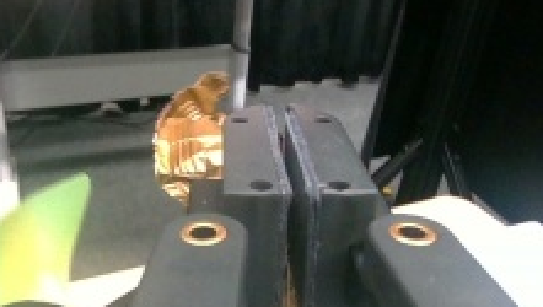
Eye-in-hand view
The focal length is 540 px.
Is it the case that the spot at (335, 11) is closer to the camera than the spot at (527, 72)?
(1) Yes (2) No

(2) No

Of the spot at (136, 28) and the spot at (310, 209), which one is farther from the camera?
(1) the spot at (310, 209) (2) the spot at (136, 28)

(2) the spot at (136, 28)

i need the depth for the spot at (465, 69)
(1) 6.8 feet (2) 11.1 feet (3) 4.2 feet (4) 18.2 feet

(3) 4.2 feet

Say the depth of the spot at (148, 298). [feet]

0.2 feet

Please tell me the depth of the spot at (431, 55) as seen from the camera.
(1) 7.5 feet (2) 4.2 feet

(2) 4.2 feet

